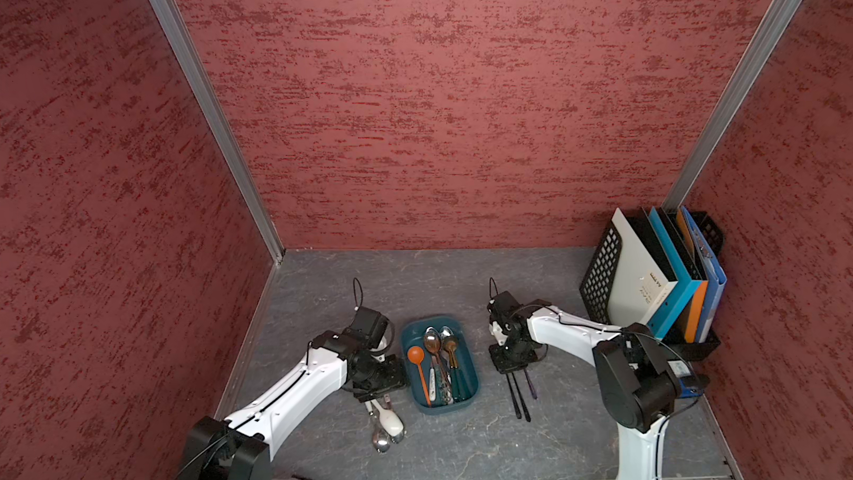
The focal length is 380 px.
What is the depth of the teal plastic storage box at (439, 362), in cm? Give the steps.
Edges: (429, 314), (449, 409)
Actual size ≈ 23.8 cm
Apparent size = √((449 - 429)² + (409 - 314)²) = 97 px
Distance = focal length × actual size / apparent size = 380 × 23.8 / 97 = 93.2 cm
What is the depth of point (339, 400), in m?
0.92
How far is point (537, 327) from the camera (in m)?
0.70
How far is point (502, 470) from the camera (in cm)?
82.4
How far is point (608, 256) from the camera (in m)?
0.95
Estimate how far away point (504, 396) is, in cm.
92.9
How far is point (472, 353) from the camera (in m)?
1.00
